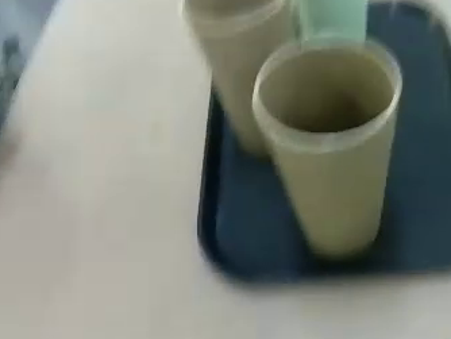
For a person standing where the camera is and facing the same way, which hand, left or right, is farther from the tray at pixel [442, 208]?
Left

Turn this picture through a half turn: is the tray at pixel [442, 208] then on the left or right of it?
Left

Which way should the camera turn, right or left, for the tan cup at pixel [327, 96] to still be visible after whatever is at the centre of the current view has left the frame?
Right

